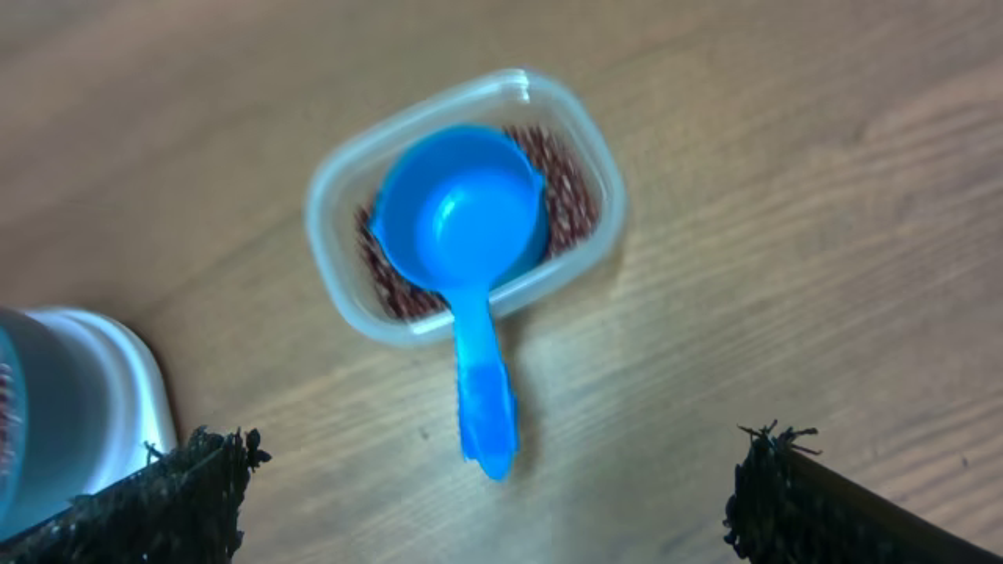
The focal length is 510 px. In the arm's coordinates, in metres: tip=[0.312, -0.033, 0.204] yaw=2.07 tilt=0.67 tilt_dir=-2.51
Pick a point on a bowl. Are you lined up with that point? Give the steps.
Bowl: at (517, 99)
Spot straight below the gripper: (535, 422)
Gap right in the picture ≈ -0.005 m
Gap up in the picture ≈ 0.175 m
Picture right, in the arm's axes = (cos(yaw), sin(yaw)) = (cos(2.07), sin(2.07)) = (-0.479, 0.878)
Picture up, in the arm's axes = (-sin(yaw), cos(yaw)) = (-0.878, -0.479)
Move = gap right × picture right + gap up × picture up = -0.005 × (-0.479, 0.878) + 0.175 × (-0.878, -0.479) = (-0.151, -0.088) m
Goal = tip + move = (0.312, -0.033) + (-0.151, -0.088) = (0.161, -0.121) m
Distance to move = √((-0.151)² + (-0.088)²) = 0.175 m
Lined up (within 0.02 m)? 0.175 ≥ 0.02, so no
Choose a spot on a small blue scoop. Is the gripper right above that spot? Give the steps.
Small blue scoop: at (458, 226)
Spot straight below the gripper: (535, 422)
Gap right in the picture ≈ -0.043 m
Gap up in the picture ≈ 0.113 m
Picture right, in the arm's axes = (cos(yaw), sin(yaw)) = (cos(2.07), sin(2.07)) = (-0.479, 0.878)
Picture up, in the arm's axes = (-sin(yaw), cos(yaw)) = (-0.878, -0.479)
Move = gap right × picture right + gap up × picture up = -0.043 × (-0.479, 0.878) + 0.113 × (-0.878, -0.479) = (-0.079, -0.092) m
Goal = tip + move = (0.312, -0.033) + (-0.079, -0.092) = (0.233, -0.125) m
Distance to move = √((-0.079)² + (-0.092)²) = 0.121 m
Lined up (within 0.02 m)? 0.121 ≥ 0.02, so no
